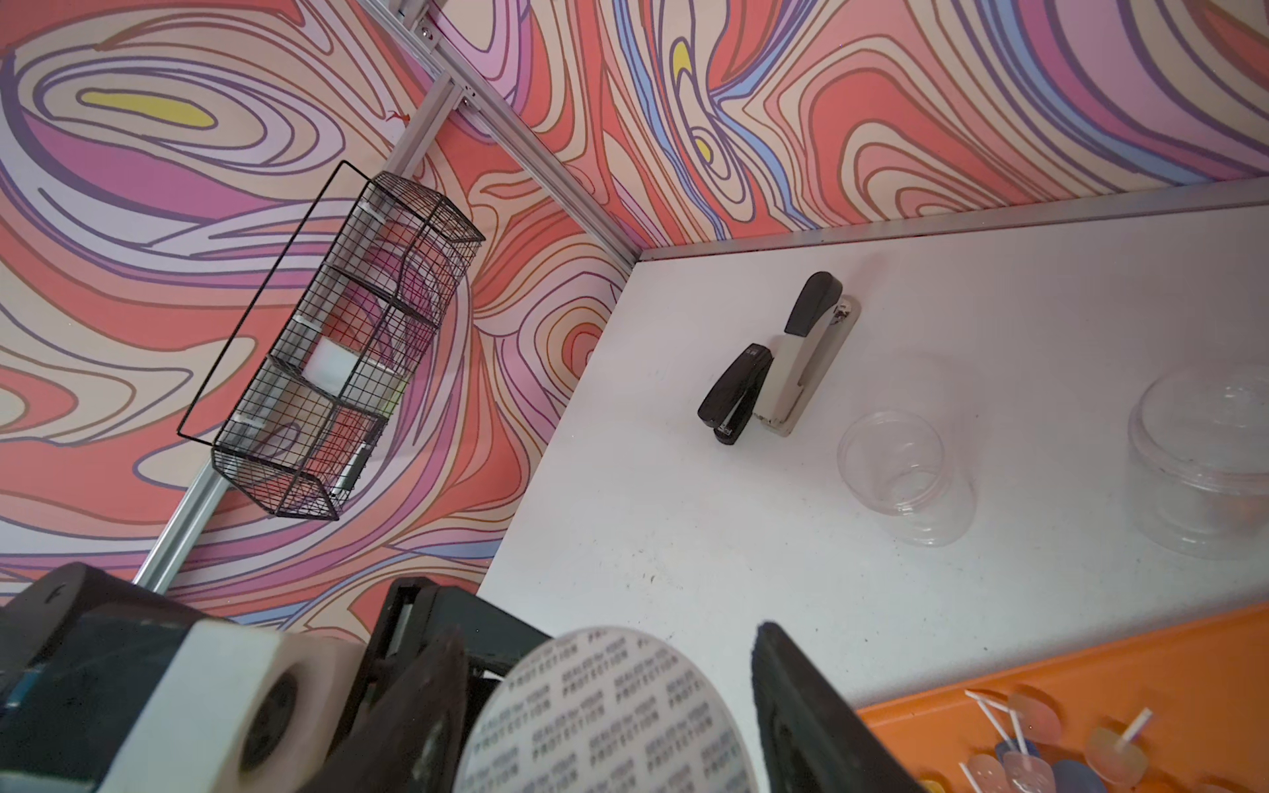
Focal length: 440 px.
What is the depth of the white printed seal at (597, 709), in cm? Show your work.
Physical size ≈ 4.8 cm
Edges: (483, 709), (728, 709)
Size in the image = 728 - 483 = 245 px
Depth = focal length * physical size / size in the image = 440 * 4.8 / 245 = 8.6 cm
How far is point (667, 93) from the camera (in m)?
0.508
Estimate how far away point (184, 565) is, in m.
0.539
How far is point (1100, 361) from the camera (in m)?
0.316
